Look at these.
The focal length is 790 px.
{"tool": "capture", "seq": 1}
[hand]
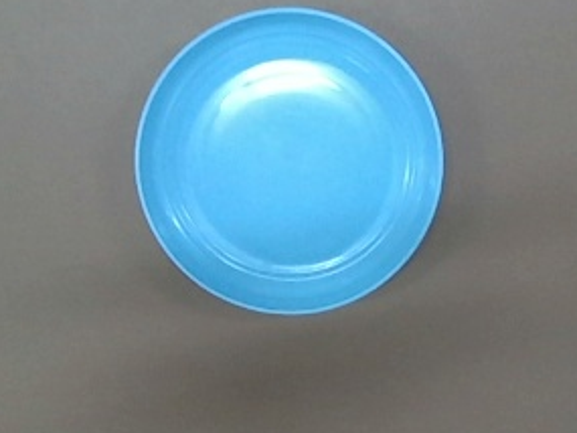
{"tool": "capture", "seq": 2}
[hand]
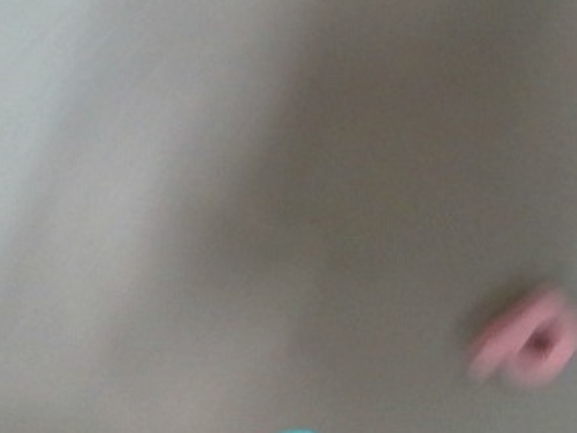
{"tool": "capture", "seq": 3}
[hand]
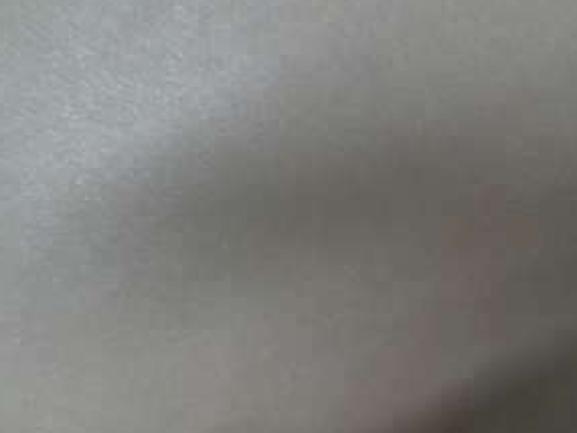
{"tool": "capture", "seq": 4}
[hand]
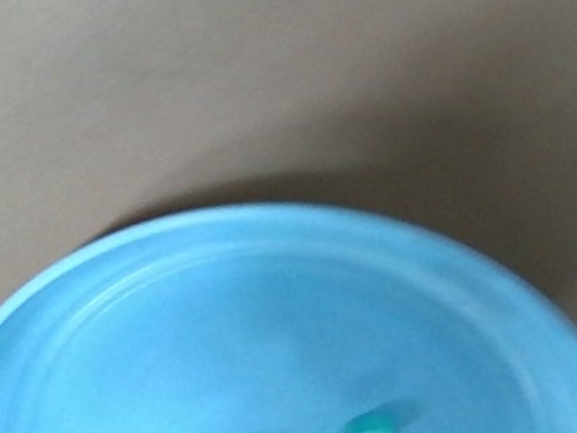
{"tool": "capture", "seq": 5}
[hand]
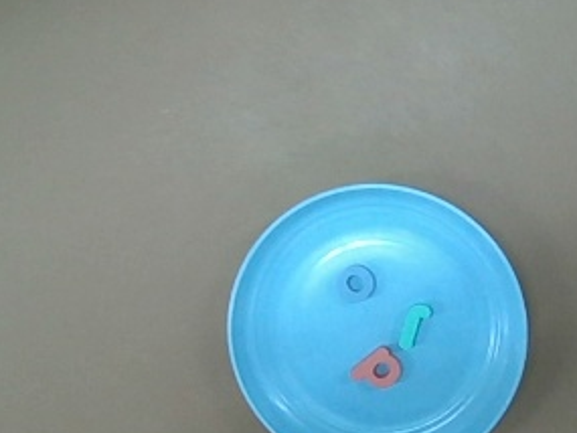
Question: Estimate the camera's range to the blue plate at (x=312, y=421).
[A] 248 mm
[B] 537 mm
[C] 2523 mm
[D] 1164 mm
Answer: [B] 537 mm

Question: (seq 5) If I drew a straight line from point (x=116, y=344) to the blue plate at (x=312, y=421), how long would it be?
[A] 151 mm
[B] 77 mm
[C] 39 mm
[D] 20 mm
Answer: [A] 151 mm

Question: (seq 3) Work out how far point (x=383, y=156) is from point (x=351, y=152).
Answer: 6 mm

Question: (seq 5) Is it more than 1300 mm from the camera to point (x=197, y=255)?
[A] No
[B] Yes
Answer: [A] No

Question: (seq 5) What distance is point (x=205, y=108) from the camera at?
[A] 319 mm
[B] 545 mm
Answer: [B] 545 mm

